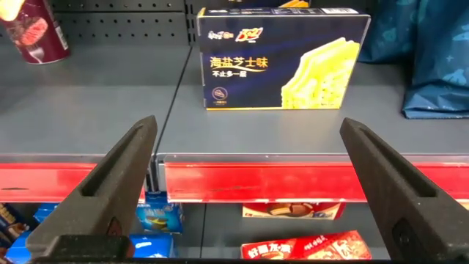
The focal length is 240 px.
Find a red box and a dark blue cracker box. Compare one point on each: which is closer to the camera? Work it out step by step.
Red box: pixel (341, 246), depth ≈ 47.1 cm
Dark blue cracker box: pixel (279, 52), depth ≈ 24.9 cm
Compare the depths: 24.9 < 47.1
Closer: dark blue cracker box
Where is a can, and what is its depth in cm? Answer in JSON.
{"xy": [26, 17], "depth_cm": 35.0}
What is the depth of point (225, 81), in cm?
26.9
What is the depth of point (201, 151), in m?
0.236
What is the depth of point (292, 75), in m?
0.265
